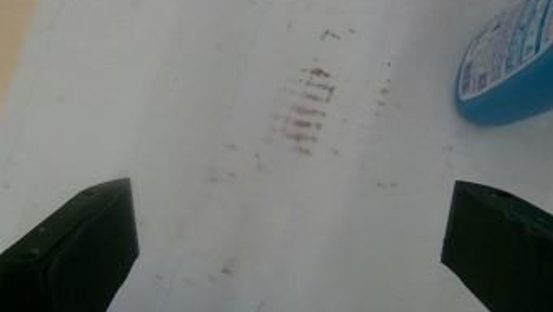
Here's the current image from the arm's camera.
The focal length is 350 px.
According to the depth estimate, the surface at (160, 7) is 30 centimeters from the camera.
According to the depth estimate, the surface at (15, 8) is 30 centimeters from the camera.
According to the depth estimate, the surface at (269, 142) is 29 centimeters from the camera.
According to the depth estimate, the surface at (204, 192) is 28 centimeters from the camera.
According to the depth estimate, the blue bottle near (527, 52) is 20 centimeters from the camera.
